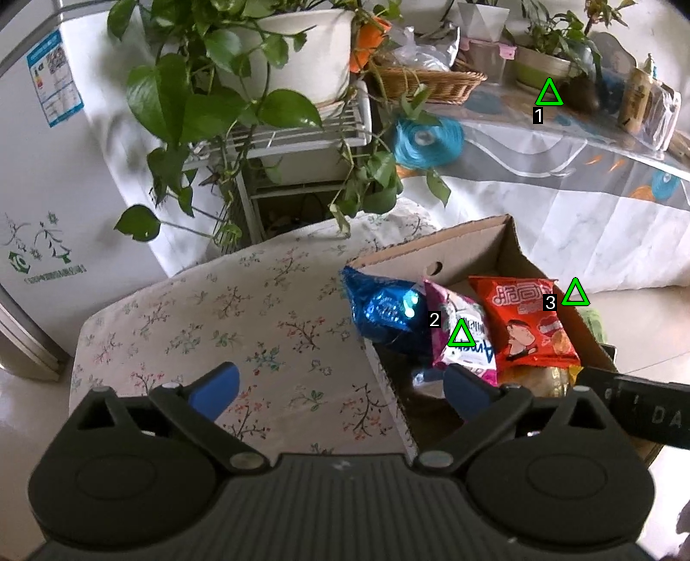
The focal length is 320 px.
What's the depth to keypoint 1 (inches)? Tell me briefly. About 19.7 in.
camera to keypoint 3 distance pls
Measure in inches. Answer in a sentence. It's about 26.0 in away.
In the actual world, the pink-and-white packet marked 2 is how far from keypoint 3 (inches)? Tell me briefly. About 26.1 in, straight-line.
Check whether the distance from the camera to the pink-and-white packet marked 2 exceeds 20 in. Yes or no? no
